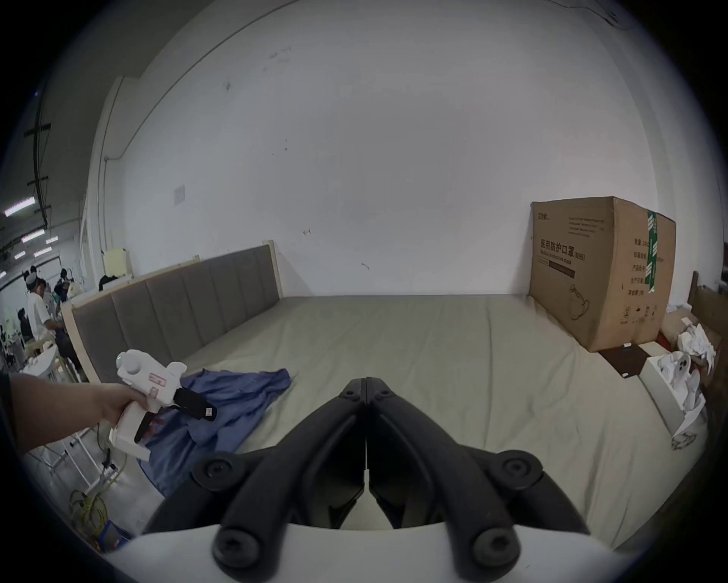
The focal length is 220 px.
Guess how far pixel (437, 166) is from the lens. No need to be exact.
about 92 cm
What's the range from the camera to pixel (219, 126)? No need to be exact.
about 111 cm
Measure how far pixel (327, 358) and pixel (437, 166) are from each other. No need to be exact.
about 100 cm
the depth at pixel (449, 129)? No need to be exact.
about 83 cm
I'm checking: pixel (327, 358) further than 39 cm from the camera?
yes
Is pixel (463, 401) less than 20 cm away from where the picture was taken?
no
